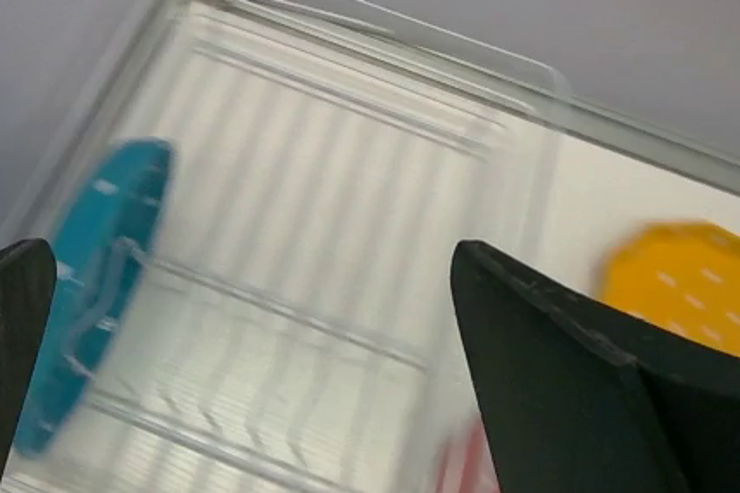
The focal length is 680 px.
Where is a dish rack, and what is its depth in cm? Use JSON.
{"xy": [278, 388], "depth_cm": 48.5}
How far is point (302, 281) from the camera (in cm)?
52.1
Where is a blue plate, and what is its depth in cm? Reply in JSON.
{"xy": [109, 224], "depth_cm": 34.3}
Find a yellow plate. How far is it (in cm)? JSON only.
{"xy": [692, 280], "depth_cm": 54.7}
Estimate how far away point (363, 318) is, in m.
0.514
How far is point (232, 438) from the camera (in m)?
0.466
